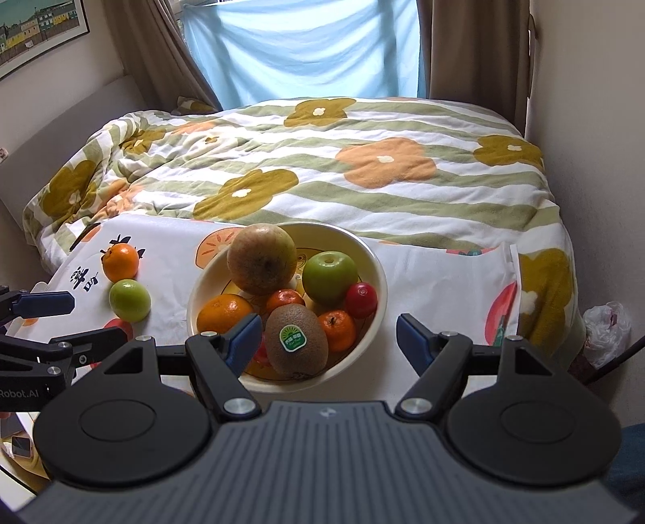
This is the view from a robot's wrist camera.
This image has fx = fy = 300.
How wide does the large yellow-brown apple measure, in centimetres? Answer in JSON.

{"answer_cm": 6.9}

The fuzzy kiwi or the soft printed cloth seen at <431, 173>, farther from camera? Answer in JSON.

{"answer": "soft printed cloth"}

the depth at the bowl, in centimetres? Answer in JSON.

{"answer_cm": 35.1}

